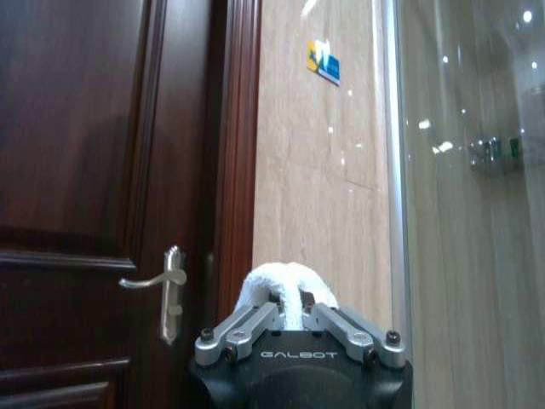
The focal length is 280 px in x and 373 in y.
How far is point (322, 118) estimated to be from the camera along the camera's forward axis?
28.20 inches

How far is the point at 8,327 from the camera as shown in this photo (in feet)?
1.40

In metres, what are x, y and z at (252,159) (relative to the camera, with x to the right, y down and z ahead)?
(-0.051, -0.074, 0.561)

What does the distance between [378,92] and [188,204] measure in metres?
0.64

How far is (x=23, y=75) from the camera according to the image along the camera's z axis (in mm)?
458

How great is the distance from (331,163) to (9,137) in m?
0.64

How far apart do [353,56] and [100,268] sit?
76.3cm

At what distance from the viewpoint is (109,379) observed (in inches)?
19.17

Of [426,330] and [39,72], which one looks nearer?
[39,72]

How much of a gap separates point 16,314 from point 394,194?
87.6 centimetres

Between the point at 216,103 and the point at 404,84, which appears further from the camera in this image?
the point at 404,84

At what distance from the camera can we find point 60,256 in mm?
468

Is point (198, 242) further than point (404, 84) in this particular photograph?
No

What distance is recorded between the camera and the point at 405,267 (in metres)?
0.78

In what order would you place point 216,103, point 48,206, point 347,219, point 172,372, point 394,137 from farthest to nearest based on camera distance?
1. point 394,137
2. point 347,219
3. point 216,103
4. point 172,372
5. point 48,206

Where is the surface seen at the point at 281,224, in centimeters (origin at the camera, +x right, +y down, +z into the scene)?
(0.8, 2.7, 60.5)

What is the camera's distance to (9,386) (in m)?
0.42

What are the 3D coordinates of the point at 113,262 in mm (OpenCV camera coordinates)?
(-304, 75, 508)

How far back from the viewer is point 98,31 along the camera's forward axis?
523 millimetres

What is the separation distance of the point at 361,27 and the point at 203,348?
0.92 meters

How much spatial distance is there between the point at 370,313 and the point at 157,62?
2.231 ft

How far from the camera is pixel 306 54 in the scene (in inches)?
27.89

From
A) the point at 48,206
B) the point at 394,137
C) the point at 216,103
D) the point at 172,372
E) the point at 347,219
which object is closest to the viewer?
the point at 48,206
